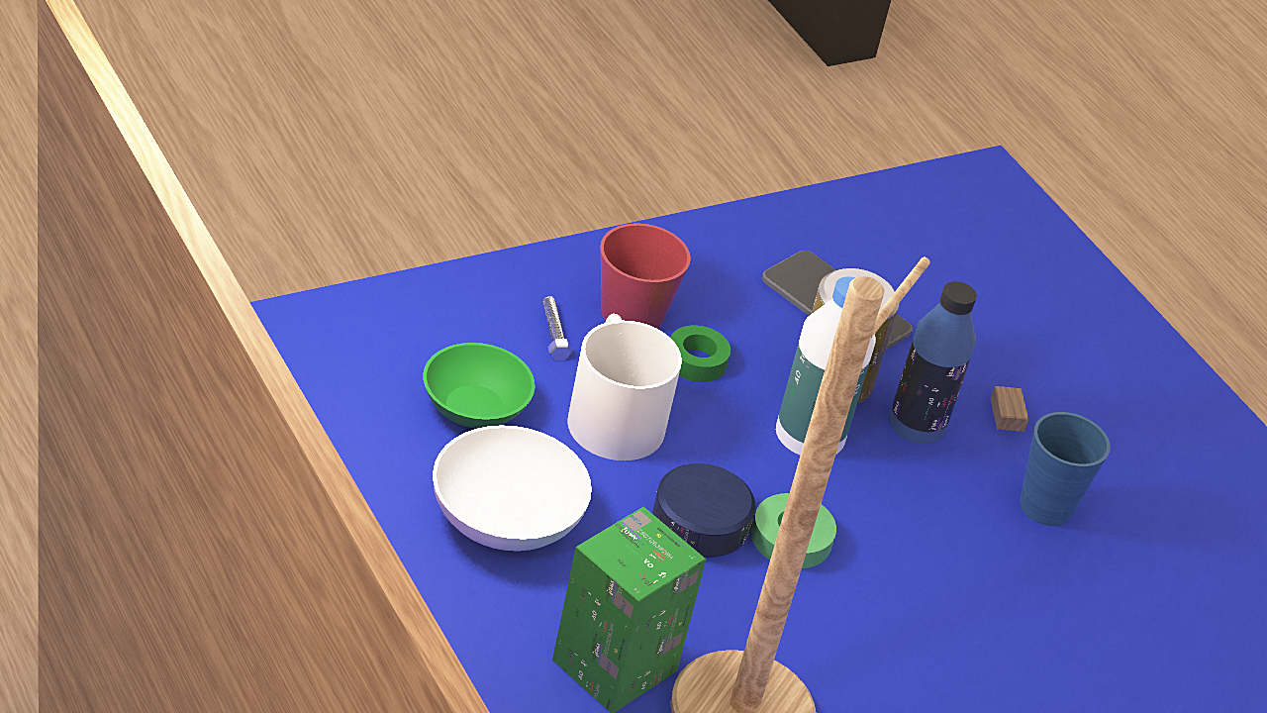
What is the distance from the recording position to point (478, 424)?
210.3 cm

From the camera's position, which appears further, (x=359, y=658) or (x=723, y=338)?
(x=723, y=338)

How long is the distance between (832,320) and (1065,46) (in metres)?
2.074

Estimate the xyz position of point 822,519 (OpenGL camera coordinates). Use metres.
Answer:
(0.162, -0.140, -2.091)

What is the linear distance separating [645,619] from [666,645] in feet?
0.214

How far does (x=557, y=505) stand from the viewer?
2066 millimetres

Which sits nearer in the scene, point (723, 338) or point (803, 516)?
point (803, 516)

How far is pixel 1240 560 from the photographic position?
2.166 meters

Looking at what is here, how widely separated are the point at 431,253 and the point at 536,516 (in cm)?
135.6

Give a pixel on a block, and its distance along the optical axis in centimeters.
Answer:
[1009, 409], 224.1 centimeters

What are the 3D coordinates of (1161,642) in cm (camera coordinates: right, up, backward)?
(45.1, -24.4, -207.4)

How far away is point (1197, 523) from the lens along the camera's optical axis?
2.193 metres

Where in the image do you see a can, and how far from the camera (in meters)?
[706,507], 2.056 meters

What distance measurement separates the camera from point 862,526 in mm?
2120

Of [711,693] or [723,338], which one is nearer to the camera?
[711,693]

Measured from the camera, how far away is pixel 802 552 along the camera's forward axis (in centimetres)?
179.9

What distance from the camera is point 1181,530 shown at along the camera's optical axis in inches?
85.93

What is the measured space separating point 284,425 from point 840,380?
38.6 centimetres

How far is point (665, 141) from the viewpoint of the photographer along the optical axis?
3.655 meters
